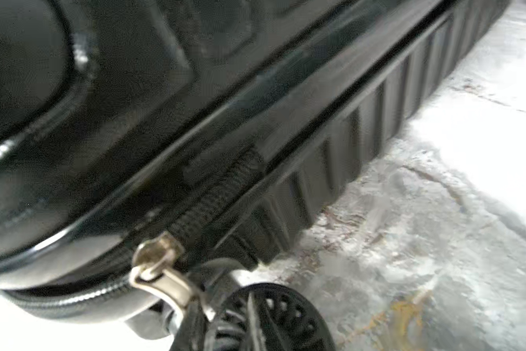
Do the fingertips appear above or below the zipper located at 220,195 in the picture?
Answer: Below.
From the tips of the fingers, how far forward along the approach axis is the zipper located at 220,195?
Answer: Roughly 1.3 cm.
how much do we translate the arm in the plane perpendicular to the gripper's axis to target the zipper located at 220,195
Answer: Left by 0.4 cm; up by 4.0 cm.
